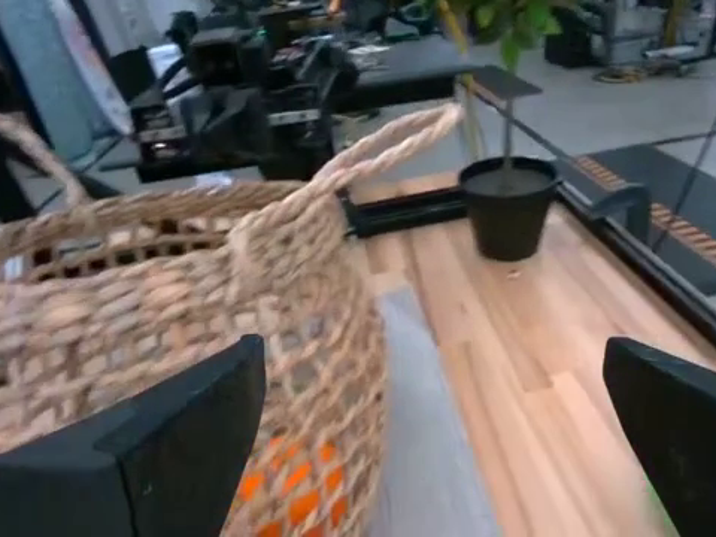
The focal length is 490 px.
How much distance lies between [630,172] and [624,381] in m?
2.967

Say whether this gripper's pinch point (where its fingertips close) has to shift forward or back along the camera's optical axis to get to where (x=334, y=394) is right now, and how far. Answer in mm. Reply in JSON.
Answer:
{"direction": "forward", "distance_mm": 166}

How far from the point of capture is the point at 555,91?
4151mm

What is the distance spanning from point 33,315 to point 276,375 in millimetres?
111

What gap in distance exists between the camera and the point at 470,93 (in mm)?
1064

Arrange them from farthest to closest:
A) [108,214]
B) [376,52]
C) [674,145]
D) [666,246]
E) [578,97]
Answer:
[578,97]
[674,145]
[666,246]
[376,52]
[108,214]

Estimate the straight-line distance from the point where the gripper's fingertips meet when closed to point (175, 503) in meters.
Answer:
0.060

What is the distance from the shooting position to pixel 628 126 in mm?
3191

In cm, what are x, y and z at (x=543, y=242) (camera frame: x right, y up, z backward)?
(24.4, 3.4, -61.5)

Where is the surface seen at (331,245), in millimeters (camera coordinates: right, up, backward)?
(-15, 15, -310)

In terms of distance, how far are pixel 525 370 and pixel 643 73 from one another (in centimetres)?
483.2

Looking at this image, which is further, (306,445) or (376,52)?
(376,52)

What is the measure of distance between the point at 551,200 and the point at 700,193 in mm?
2324

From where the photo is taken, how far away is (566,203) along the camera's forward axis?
67.4cm

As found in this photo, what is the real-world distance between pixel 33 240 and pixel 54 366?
0.746 ft

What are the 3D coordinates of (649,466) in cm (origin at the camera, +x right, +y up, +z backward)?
(5.6, -3.8, -8.7)

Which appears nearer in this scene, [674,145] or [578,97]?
[674,145]

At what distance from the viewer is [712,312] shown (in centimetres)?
42.7

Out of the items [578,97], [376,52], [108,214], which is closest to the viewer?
[108,214]

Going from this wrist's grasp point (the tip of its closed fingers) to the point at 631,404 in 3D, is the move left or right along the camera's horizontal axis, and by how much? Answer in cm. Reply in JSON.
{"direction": "right", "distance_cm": 3.5}

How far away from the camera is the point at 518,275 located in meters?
0.564

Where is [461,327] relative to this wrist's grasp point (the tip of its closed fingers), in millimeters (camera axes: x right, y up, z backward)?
(91, -43, -396)

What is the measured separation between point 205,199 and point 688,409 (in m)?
0.433

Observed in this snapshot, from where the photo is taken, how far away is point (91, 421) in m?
0.069

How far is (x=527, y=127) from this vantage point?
3.467 meters

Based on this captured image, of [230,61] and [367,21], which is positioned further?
[367,21]

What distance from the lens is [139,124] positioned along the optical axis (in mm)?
484
